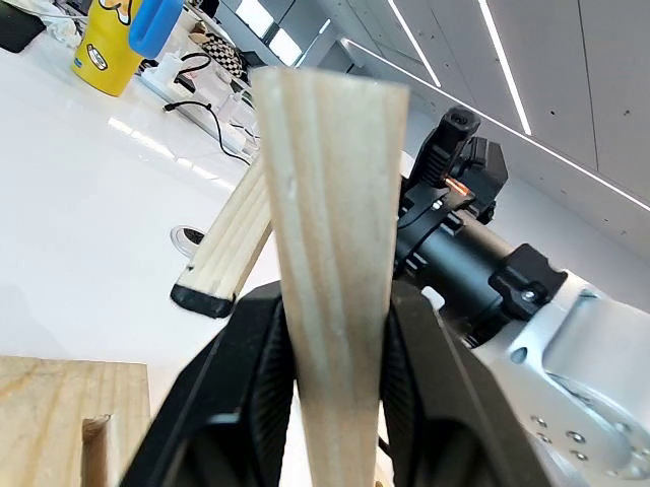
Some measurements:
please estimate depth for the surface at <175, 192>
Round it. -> 40 cm.
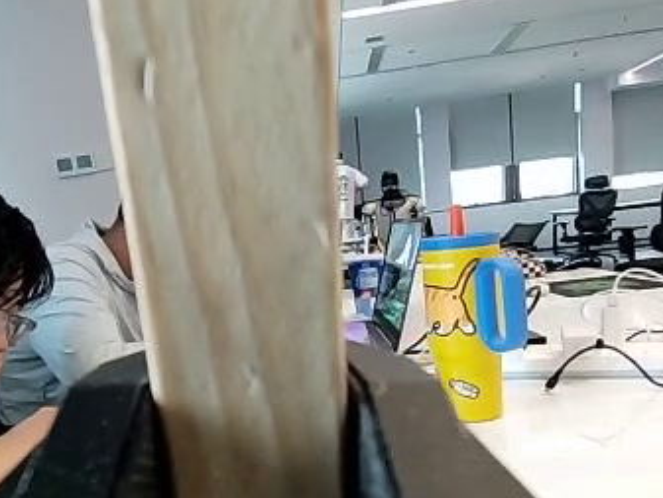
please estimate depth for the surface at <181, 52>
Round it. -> 6 cm.
